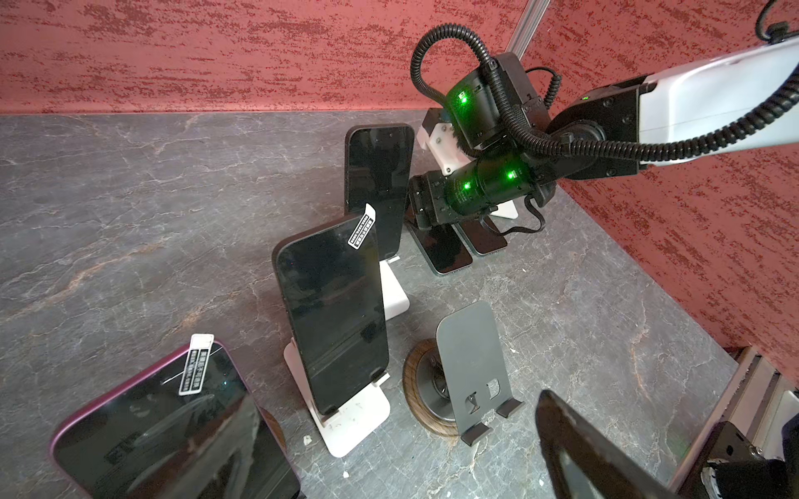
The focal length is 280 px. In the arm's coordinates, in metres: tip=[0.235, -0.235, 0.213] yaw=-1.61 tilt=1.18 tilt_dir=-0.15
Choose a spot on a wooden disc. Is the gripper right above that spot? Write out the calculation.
Wooden disc: at (445, 428)
Going straight down, the gripper lands at: (333, 467)
Error right in the image ≈ 0.108 m
Error up in the image ≈ 0.031 m
Image right, in the arm's axes = (cos(yaw), sin(yaw)) = (cos(-1.61), sin(-1.61)) = (-0.039, -0.999)
Image up, in the arm's axes = (-sin(yaw), cos(yaw)) = (0.999, -0.039)
Move = error right × image right + error up × image up = 0.108 × (-0.039, -0.999) + 0.031 × (0.999, -0.039) = (0.027, -0.109) m
Goal = tip + move = (0.235, -0.235) + (0.027, -0.109) = (0.262, -0.344) m
Length of the move = √(0.027² + (-0.109)²) = 0.112 m
Lined up (within 0.02 m)? 0.112 ≥ 0.02, so no
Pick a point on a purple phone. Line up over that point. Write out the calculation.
Purple phone: at (151, 442)
Going straight down, the gripper lands at: (333, 467)
Error right in the image ≈ -0.101 m
Error up in the image ≈ 0.001 m
Image right, in the arm's axes = (cos(yaw), sin(yaw)) = (cos(-1.61), sin(-1.61)) = (-0.039, -0.999)
Image up, in the arm's axes = (-sin(yaw), cos(yaw)) = (0.999, -0.039)
Move = error right × image right + error up × image up = -0.101 × (-0.039, -0.999) + 0.001 × (0.999, -0.039) = (0.005, 0.101) m
Goal = tip + move = (0.235, -0.235) + (0.005, 0.101) = (0.240, -0.134) m
Length of the move = √(0.005² + 0.101²) = 0.101 m
Lined up before moving (within 0.02 m)? 0.101 ≥ 0.02, so no
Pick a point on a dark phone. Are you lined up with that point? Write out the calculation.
Dark phone: at (378, 146)
Going straight down, the gripper lands at: (333, 467)
Error right in the image ≈ -0.003 m
Error up in the image ≈ 0.209 m
Image right, in the arm's axes = (cos(yaw), sin(yaw)) = (cos(-1.61), sin(-1.61)) = (-0.039, -0.999)
Image up, in the arm's axes = (-sin(yaw), cos(yaw)) = (0.999, -0.039)
Move = error right × image right + error up × image up = -0.003 × (-0.039, -0.999) + 0.209 × (0.999, -0.039) = (0.209, -0.005) m
Goal = tip + move = (0.235, -0.235) + (0.209, -0.005) = (0.444, -0.240) m
Length of the move = √(0.209² + (-0.005)²) = 0.209 m
Lined up (within 0.02 m)? 0.209 ≥ 0.02, so no
